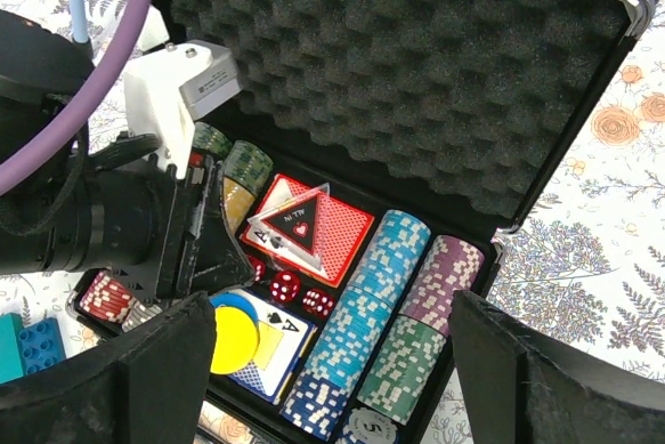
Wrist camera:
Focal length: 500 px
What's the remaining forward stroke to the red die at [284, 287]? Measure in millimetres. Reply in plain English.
The approach-axis offset between the TCP and the red die at [284, 287] is 139 mm.
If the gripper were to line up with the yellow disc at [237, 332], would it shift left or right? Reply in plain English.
The yellow disc at [237, 332] lies to the gripper's left.
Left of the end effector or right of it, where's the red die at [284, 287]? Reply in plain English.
The red die at [284, 287] lies to the gripper's left.
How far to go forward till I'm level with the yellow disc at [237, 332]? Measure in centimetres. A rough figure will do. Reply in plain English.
The yellow disc at [237, 332] lies ahead of the gripper tips, along the gripper axis, by 10 cm.
